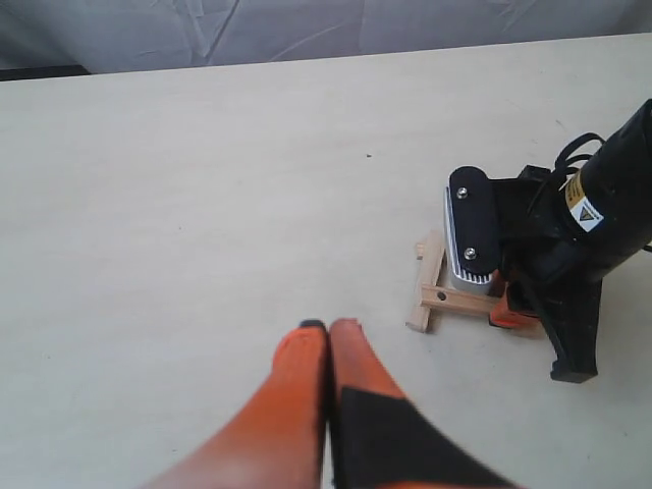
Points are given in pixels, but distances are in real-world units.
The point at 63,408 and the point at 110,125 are 315 mm apart.
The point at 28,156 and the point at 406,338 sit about 423 mm from each other.
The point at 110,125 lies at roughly 563 mm from the camera.
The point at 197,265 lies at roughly 456 mm from the camera.
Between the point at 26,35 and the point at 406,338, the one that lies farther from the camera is the point at 26,35.
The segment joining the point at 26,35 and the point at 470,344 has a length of 819 mm.
